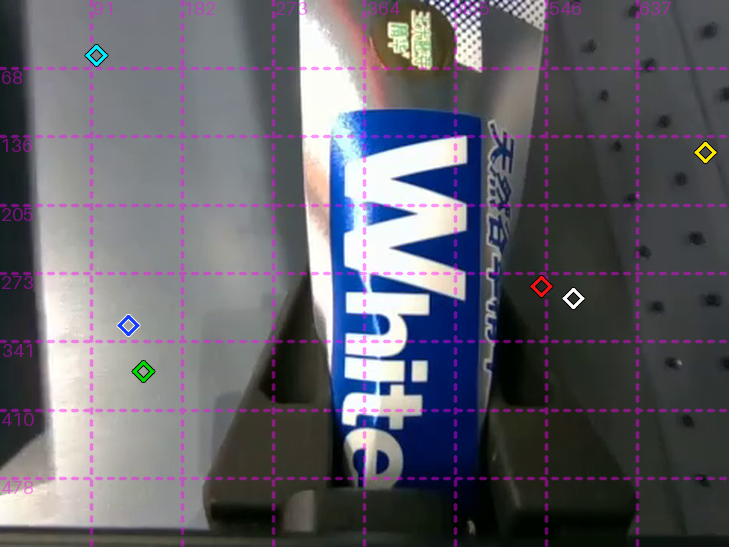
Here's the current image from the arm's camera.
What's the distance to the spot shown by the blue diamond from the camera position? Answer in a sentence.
The distance from the camera to the spot shown by the blue diamond comes out to 15.4 cm.
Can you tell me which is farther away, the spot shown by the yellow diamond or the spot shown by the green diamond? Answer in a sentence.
In terms of distance to the camera, between the spot shown by the yellow diamond and the spot shown by the green diamond the larger belongs to the spot shown by the yellow diamond.
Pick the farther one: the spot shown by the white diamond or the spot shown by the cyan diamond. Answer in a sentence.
From the camera's viewpoint, the farther of the spot shown by the white diamond and the spot shown by the cyan diamond is the spot shown by the white diamond.
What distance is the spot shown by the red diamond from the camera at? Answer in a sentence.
The distance between the lens and the spot shown by the red diamond is 22.9 cm.
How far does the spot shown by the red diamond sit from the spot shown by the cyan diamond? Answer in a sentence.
The spot shown by the cyan diamond and the spot shown by the red diamond sit about 20.1 cm from each other.
